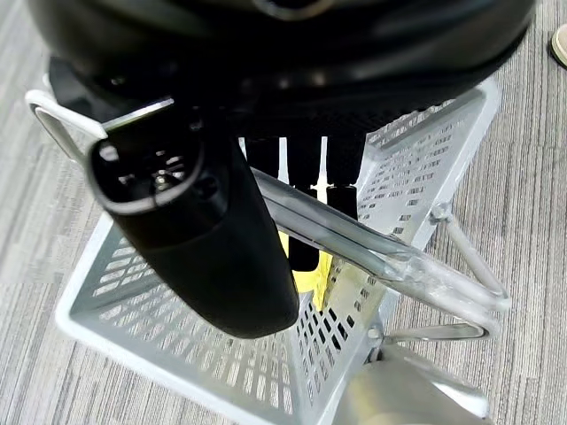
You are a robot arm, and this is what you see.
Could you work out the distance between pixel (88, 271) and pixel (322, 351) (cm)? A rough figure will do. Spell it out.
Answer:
Twenty-three centimetres.
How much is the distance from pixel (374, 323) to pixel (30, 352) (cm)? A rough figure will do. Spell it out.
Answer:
Ninety-eight centimetres.
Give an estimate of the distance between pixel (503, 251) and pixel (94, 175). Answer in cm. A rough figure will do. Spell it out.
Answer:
Sixty-seven centimetres.
